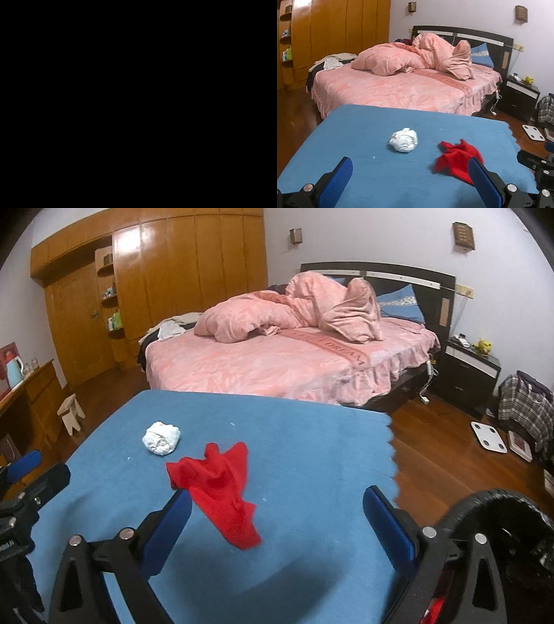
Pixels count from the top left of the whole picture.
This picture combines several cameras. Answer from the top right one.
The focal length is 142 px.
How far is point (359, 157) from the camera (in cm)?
27.2
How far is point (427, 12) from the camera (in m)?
2.164
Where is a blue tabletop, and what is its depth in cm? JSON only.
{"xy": [367, 189], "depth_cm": 21.2}
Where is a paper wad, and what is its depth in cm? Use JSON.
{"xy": [403, 139], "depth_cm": 27.2}
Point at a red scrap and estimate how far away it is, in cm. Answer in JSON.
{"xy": [455, 159], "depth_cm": 23.5}
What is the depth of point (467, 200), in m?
0.199
